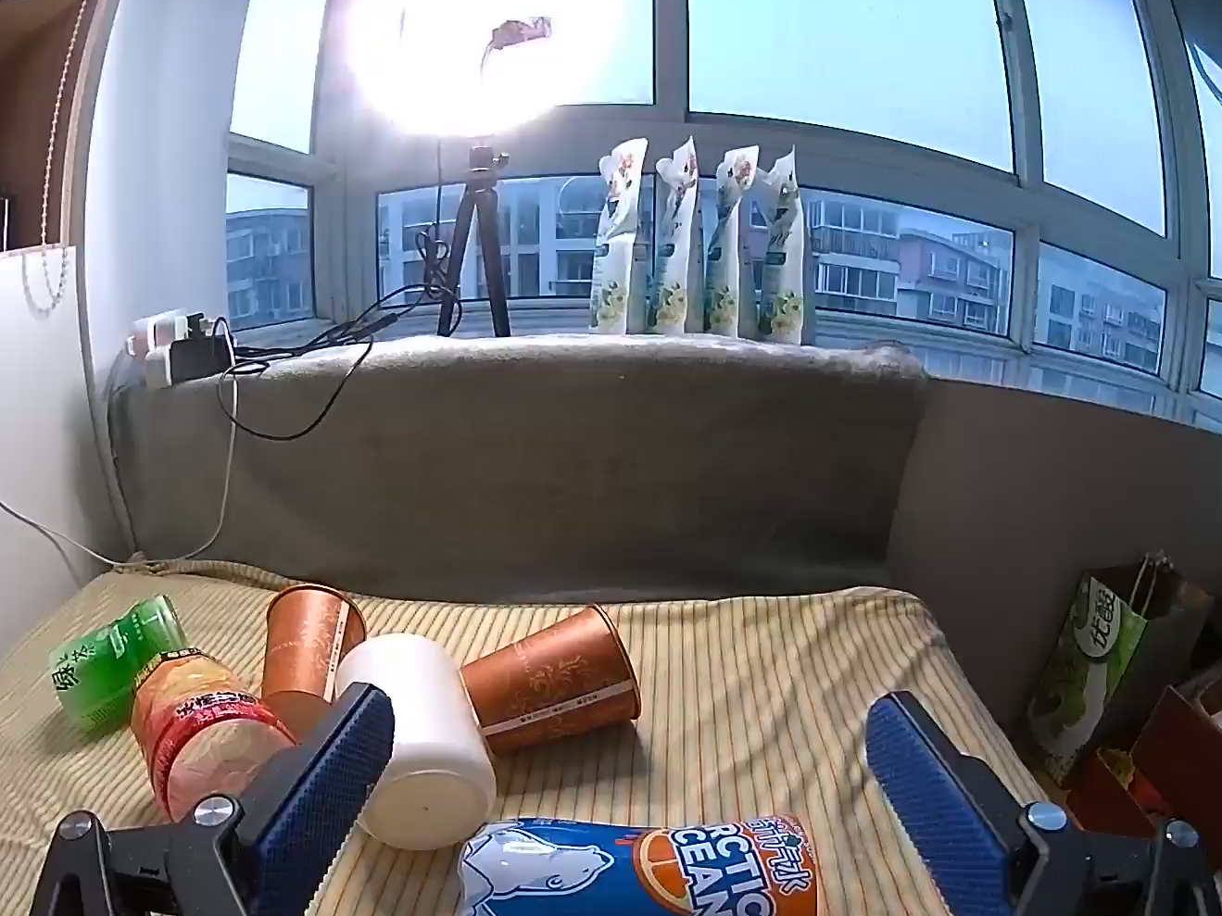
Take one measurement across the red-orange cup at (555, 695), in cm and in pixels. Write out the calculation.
Real size ≈ 5.7 cm
Edges: (533, 633), (569, 735)
Size in the image = √((569 − 533)² + (735 − 633)²) = 108 px
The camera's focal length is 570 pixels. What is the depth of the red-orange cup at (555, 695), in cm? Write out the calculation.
Depth = focal length × real size / size in the image = 570 × 5.7 / 108 = 30.1 cm
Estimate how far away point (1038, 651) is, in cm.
53.9
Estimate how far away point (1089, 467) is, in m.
0.449
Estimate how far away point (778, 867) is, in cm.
16.3
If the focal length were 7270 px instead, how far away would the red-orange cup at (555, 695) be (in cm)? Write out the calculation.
Depth = focal length × real size / size in the image = 7270 × 5.7 / 108 = 383.7 cm
